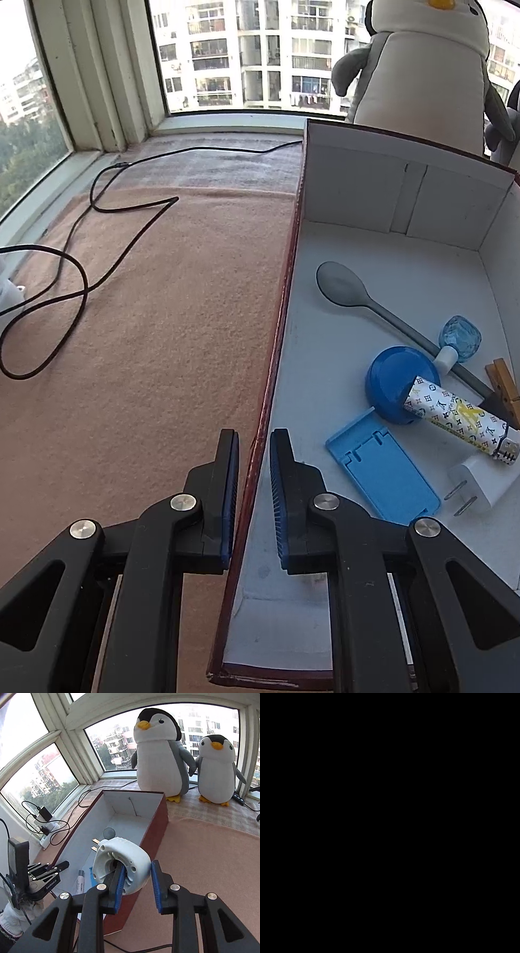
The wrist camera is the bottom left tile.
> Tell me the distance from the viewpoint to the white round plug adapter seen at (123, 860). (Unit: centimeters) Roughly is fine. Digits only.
11
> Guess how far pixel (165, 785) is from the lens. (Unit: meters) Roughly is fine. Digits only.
0.36
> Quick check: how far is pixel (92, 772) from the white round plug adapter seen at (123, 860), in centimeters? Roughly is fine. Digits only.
63
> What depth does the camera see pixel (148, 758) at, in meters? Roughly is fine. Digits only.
0.32
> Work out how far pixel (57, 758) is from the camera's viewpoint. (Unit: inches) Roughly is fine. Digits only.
20
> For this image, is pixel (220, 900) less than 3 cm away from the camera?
No
